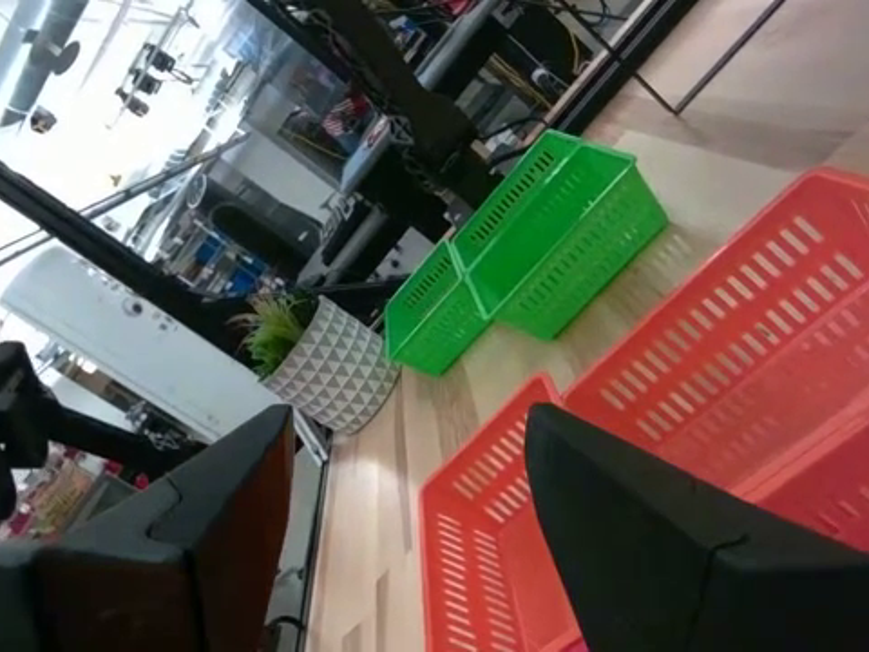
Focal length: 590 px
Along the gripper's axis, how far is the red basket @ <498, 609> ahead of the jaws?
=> 15.5 cm.
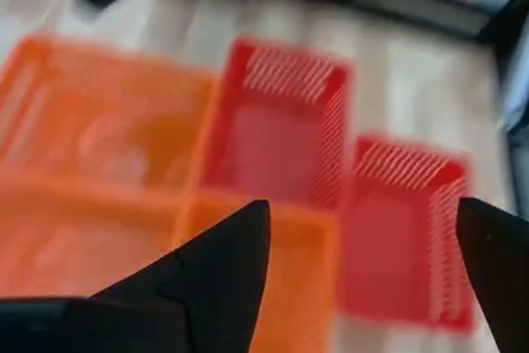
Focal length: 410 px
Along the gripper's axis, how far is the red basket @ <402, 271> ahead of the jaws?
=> 21.9 cm.
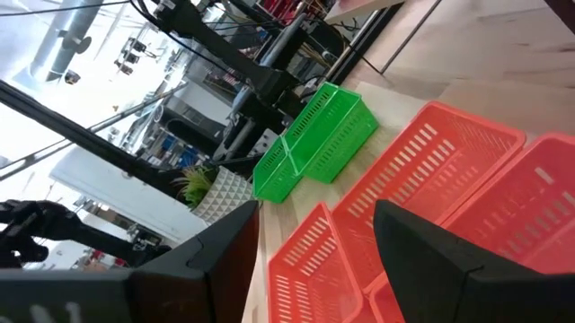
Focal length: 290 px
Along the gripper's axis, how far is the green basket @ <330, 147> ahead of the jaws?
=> 34.8 cm.
